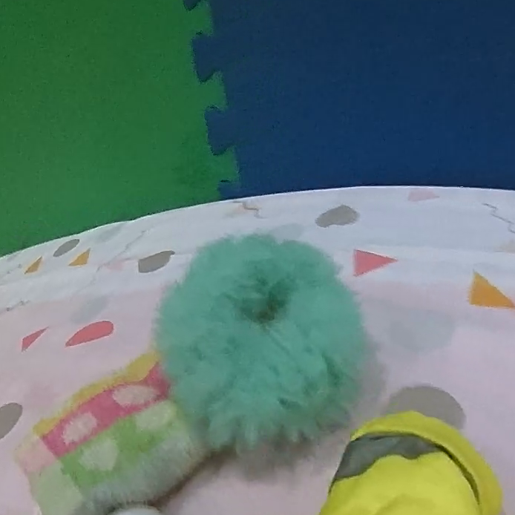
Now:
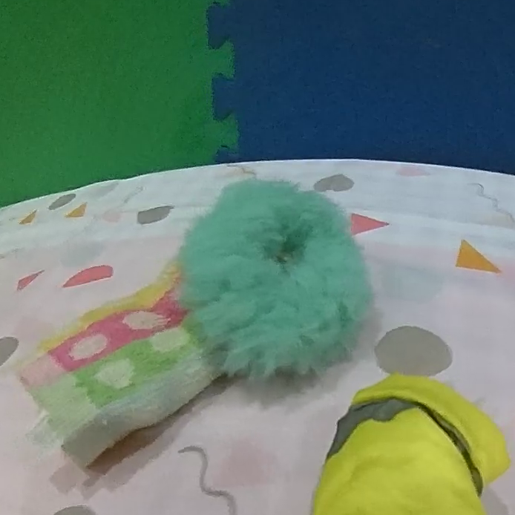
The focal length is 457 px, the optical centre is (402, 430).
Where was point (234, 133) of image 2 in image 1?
[234, 168]
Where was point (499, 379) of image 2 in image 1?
out of view
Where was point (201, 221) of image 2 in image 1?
[182, 289]
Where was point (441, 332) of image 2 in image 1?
[453, 389]
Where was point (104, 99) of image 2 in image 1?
[99, 141]
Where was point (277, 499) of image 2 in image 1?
out of view
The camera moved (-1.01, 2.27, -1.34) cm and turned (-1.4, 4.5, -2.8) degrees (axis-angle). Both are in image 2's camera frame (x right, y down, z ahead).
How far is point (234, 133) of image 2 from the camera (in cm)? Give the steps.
In image 1: (234, 168)
Lens distortion: too large to triangulate
Depth by eye ≈ 34.1 cm
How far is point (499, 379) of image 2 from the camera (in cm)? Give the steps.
In image 1: out of view, so can't triangulate
Depth by eye ≈ 18.4 cm
